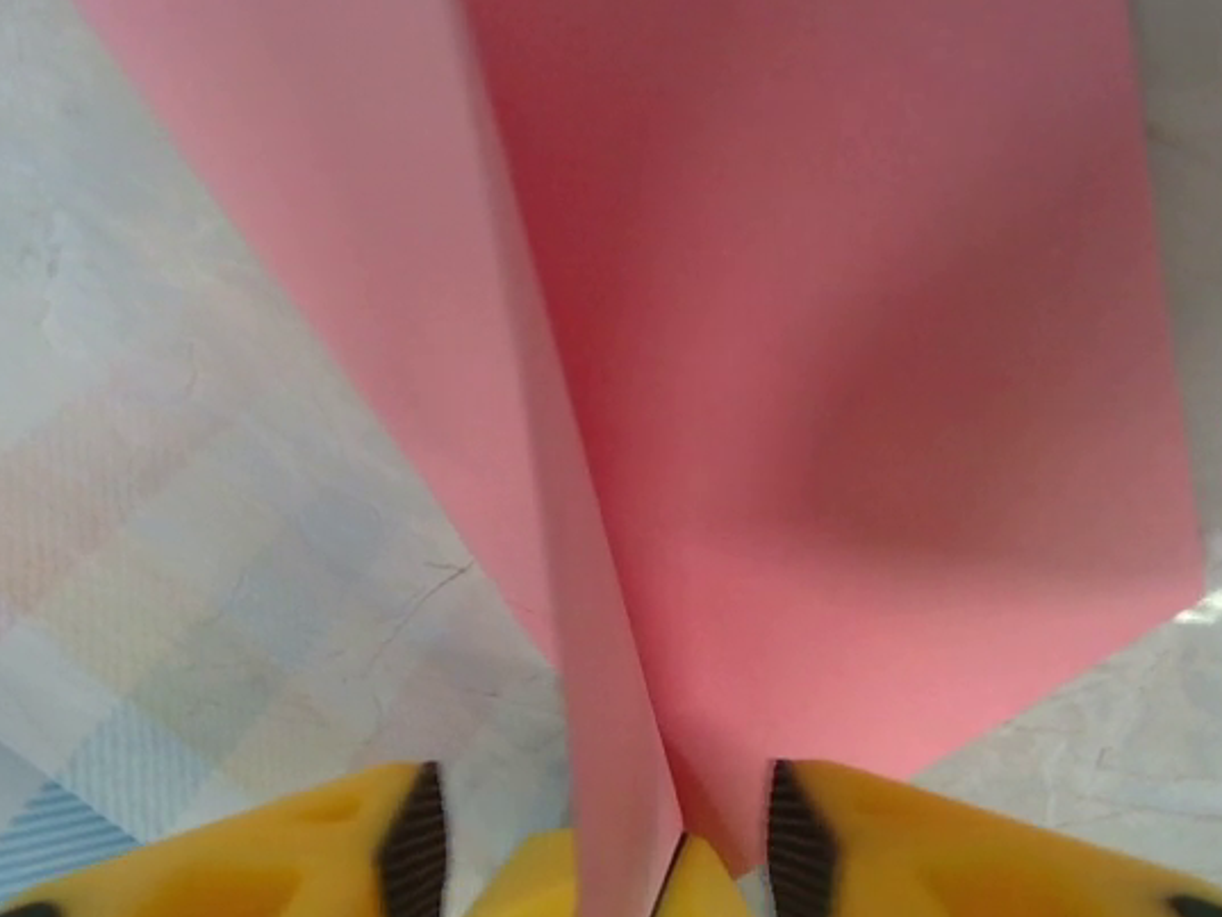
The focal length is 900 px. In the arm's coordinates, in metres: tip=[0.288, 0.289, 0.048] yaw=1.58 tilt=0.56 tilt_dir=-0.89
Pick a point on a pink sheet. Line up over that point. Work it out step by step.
Pink sheet: pixel (815, 169)
Where the gripper would land: (727, 554)
Error right in the image ≈ 0.003 m
Error up in the image ≈ 0.054 m
Image right, in the arm's axes = (cos(yaw), sin(yaw)) = (cos(1.58), sin(1.58)) = (-0.009, 1.000)
Image up, in the arm's axes = (-sin(yaw), cos(yaw)) = (-1.000, -0.009)
Move = error right · image right + error up · image up = 0.003 · (-0.009, 1.000) + 0.054 · (-1.000, -0.009) = (-0.054, 0.003) m
New position = tip + move = (0.288, 0.289) + (-0.054, 0.003) = (0.234, 0.292) m
Distance to move = √((-0.054)² + 0.003²) = 0.054 m
Lined up to begin with (within 0.02 m)? 0.054 ≥ 0.02, so no
